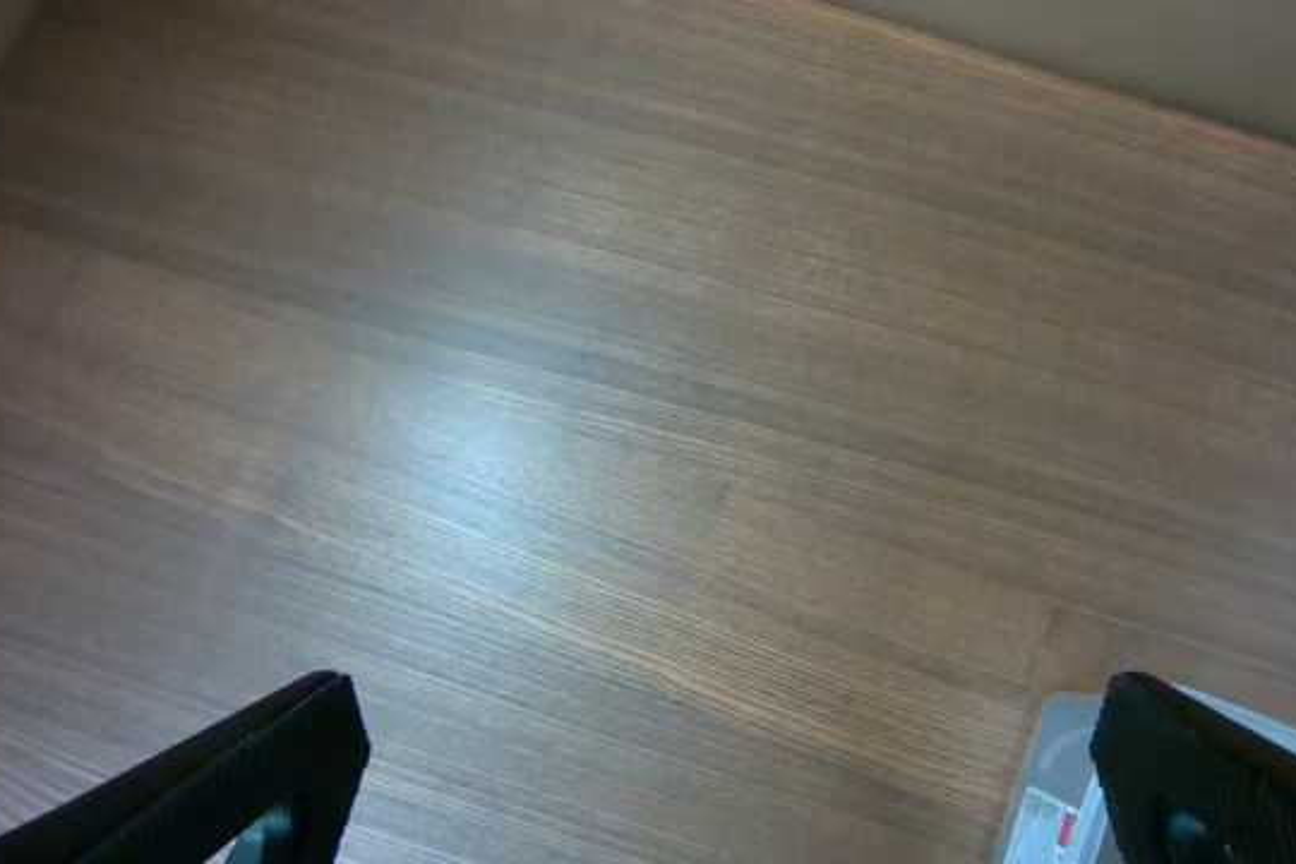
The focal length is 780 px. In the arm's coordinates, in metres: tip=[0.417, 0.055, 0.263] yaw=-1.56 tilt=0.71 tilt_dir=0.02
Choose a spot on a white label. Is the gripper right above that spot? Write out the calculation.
White label: at (1047, 817)
Where the gripper would land: (736, 653)
Gap right in the picture ≈ 0.138 m
Gap up in the picture ≈ -0.069 m
Picture right, in the arm's axes = (cos(yaw), sin(yaw)) = (cos(-1.56), sin(-1.56)) = (0.011, -1.000)
Picture up, in the arm's axes = (-sin(yaw), cos(yaw)) = (1.000, 0.011)
Move = gap right × picture right + gap up × picture up = 0.138 × (0.011, -1.000) + (-0.069) × (1.000, 0.011) = (-0.067, -0.139) m
Target = tip + move = (0.417, 0.055) + (-0.067, -0.139) = (0.350, -0.084) m
Length of the move = √((-0.067)² + (-0.139)²) = 0.154 m
Lined up (within 0.02 m)? 0.154 ≥ 0.02, so no
